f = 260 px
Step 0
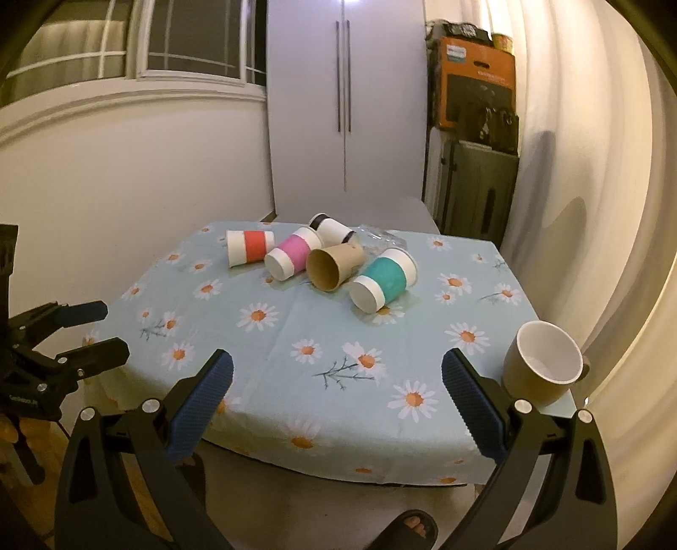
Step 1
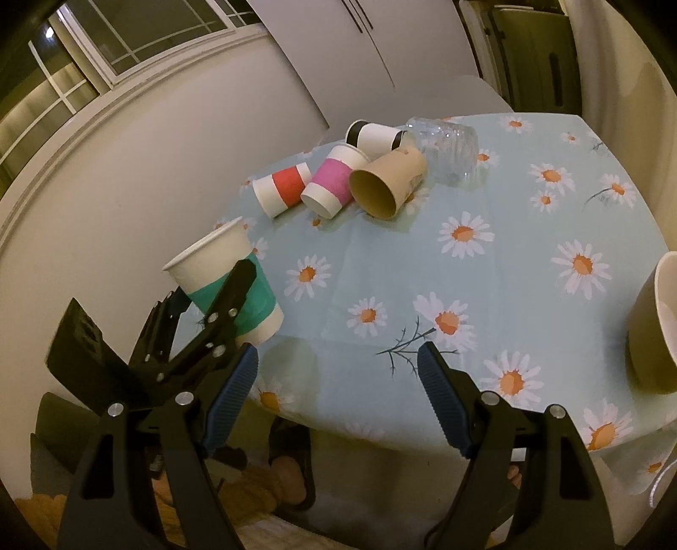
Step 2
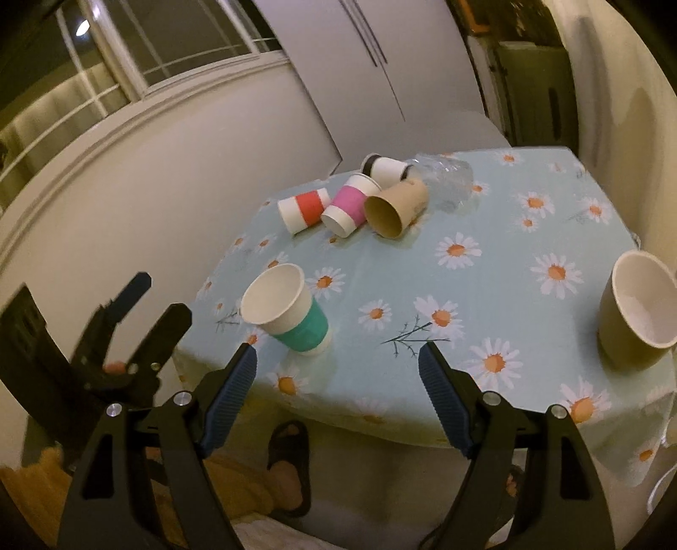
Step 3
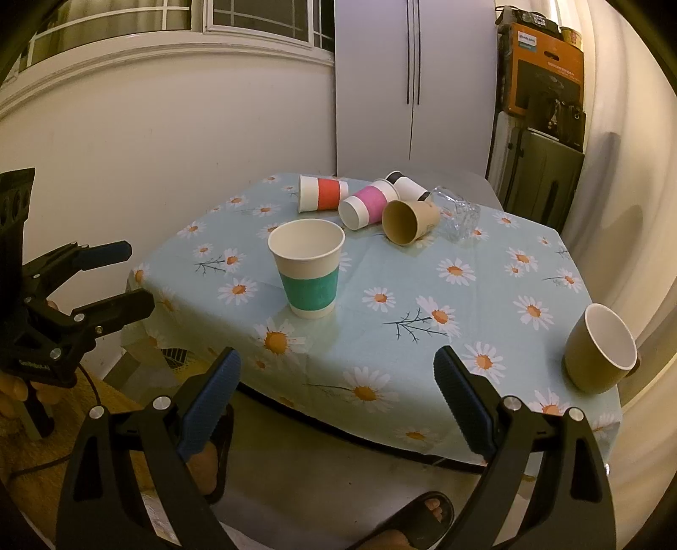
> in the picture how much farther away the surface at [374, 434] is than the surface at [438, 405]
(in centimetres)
7.1
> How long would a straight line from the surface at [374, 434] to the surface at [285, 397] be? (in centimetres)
13.1
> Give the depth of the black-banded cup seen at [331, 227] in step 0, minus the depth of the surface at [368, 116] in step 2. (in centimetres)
-86.6
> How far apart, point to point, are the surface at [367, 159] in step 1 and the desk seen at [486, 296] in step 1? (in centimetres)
23.0
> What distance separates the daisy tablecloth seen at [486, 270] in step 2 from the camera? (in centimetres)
26.1
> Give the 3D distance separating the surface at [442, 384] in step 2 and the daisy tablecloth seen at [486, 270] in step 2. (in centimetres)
22.8
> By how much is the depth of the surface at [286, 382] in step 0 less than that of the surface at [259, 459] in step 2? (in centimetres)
34.0
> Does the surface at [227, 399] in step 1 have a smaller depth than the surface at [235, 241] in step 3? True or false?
True
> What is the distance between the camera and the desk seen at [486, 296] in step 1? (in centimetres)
19.6
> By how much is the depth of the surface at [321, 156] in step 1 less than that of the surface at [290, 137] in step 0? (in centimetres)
99.1
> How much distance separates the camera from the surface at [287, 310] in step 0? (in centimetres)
38.3
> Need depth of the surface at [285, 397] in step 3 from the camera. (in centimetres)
33.0
